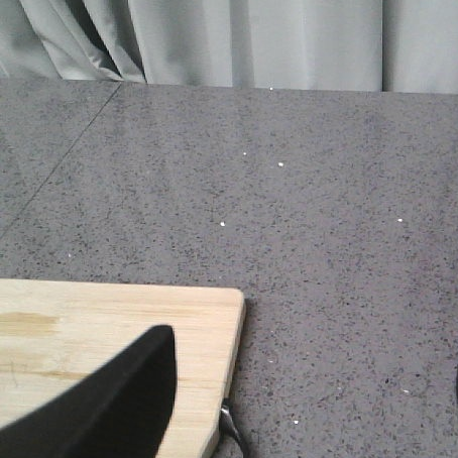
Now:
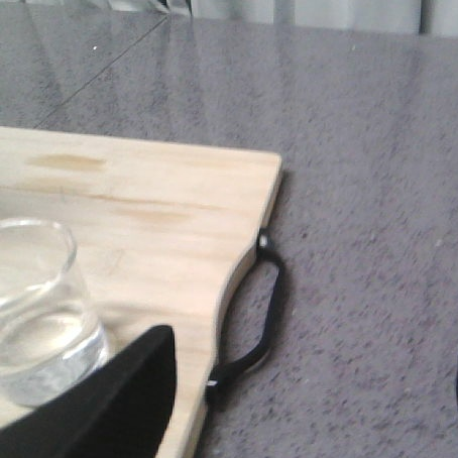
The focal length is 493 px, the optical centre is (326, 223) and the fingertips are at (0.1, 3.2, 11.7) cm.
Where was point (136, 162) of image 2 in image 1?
[91, 317]
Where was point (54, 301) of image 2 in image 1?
out of view
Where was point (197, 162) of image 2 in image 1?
[155, 311]
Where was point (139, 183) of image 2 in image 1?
[95, 348]
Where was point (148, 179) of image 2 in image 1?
[105, 341]
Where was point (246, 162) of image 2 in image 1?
[206, 305]
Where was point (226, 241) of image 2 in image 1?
[186, 428]
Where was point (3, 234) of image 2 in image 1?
out of view
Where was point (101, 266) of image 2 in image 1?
out of view
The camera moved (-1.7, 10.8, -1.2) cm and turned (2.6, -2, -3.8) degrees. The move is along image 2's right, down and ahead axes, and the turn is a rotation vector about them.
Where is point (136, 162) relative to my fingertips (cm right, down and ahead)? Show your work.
In image 1: (91, 317)
Lens distortion: small
Corrected for the turn = (91, 317) rotated by (-2.6, 2, 3.8) degrees = (103, 323)
Shift in y = 323 - 162 = 161 px
Pixels from centre = 323 - 223 = 100 px
Depth = (focal length × move down - pixels from centre × move ahead) / shift = (493 × 10.8 - 100 × (-1.2)) / 161 = (5324.4 - (-120)) / 161 = 5444.4 / 161 = 33.8 cm
Right of the camera ≈ -12.9 cm
Down from the camera ≈ -4.1 cm
From the fingertips = (right, down, depth) - fingertips = (-12.9, -4.1, 33.8) - (0.1, 3.2, 11.7) = (-13.0, -7.3, 22.1) cm
Between the fingers? no
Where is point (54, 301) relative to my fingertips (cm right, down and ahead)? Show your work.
In image 1: out of view, so can't triangulate
Estimated depth ≈ 17.6 cm
Right of the camera = (x - centre x) × depth / focal length = (54 - 326) × 17.6 / 493 = -9.7 cm
Down from the camera = (y - centre y) × depth / focal length = (301 - 223) × 17.6 / 493 = 2.8 cm
From the fingertips = (right, down, depth) - fingertips = (-9.7, 2.8, 17.6) - (0.1, 3.2, 11.7) = (-9.8, -0.4, 5.9) cm
Between the fingers? no
